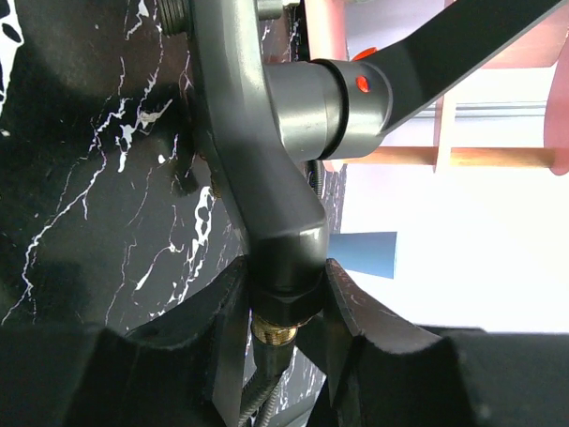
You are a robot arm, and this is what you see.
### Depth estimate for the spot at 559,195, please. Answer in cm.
Close to 76.9 centimetres.

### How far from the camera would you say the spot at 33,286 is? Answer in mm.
151 millimetres or so.

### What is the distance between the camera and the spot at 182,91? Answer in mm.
242 millimetres, roughly.

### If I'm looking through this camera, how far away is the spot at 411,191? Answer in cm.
Close to 87.0 centimetres.

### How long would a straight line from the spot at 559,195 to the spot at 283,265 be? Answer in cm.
Around 87.6 centimetres, point to point.

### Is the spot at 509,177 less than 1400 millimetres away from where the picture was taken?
yep

